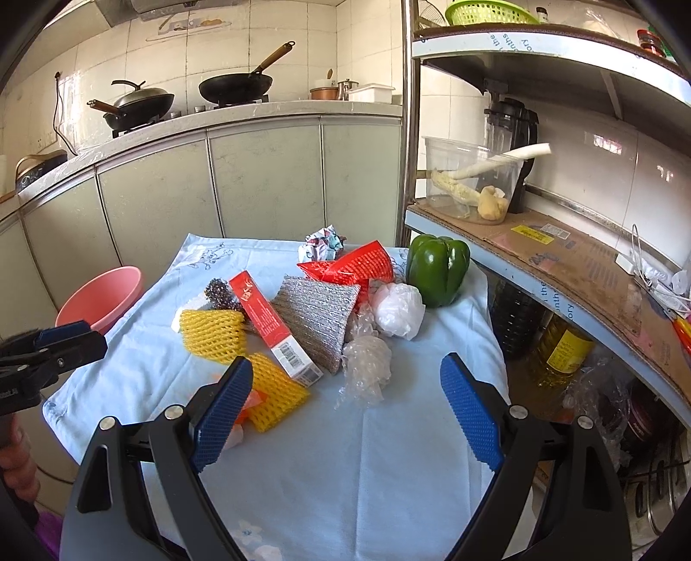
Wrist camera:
the surface at x=385, y=278 depth estimate - 11.3 inches
camera-to-surface at x=509, y=351 distance - 25.7 inches
closest between the surface at x=315, y=356 and the surface at x=348, y=435 - The surface at x=348, y=435
camera depth of the surface at x=450, y=335 - 11.1 inches
shallower of the surface at x=318, y=362 and the surface at x=279, y=452 - The surface at x=279, y=452
3D dist the surface at x=385, y=278 to the surface at x=348, y=435 - 6.5 inches
